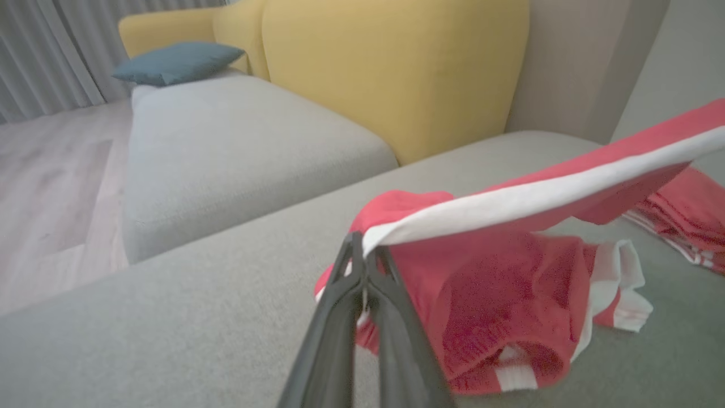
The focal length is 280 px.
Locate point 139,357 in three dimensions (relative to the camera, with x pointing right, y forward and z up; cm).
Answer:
(-17.5, 20.9, -11.1)

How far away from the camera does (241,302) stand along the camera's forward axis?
0.804ft

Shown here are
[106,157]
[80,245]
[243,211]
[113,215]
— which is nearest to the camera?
[243,211]

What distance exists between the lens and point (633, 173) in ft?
0.34

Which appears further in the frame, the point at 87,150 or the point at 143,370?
the point at 87,150

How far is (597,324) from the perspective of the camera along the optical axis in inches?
8.46

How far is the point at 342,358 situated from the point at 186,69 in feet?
5.21

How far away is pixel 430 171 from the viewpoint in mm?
436

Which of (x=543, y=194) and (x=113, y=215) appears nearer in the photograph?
(x=543, y=194)

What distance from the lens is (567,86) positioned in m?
0.61

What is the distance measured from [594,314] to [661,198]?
18.4cm

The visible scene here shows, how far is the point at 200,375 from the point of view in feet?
0.64

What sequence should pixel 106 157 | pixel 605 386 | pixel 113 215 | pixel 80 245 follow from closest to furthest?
pixel 605 386, pixel 80 245, pixel 113 215, pixel 106 157

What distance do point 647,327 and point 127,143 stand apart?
2288 mm

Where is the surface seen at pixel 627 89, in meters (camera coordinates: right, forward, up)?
(0.641, 0.638, 0.308)

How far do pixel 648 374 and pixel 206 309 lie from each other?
0.35 m

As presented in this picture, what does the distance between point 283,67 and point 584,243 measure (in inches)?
48.82

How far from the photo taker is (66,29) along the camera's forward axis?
2247 millimetres

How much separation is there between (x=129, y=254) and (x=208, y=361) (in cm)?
38.0

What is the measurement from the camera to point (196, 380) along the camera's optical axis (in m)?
0.19

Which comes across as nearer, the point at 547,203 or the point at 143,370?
the point at 547,203

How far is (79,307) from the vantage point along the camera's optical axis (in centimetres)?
25.8

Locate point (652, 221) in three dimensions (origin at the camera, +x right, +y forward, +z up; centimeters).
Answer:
(32.3, 29.4, -0.6)
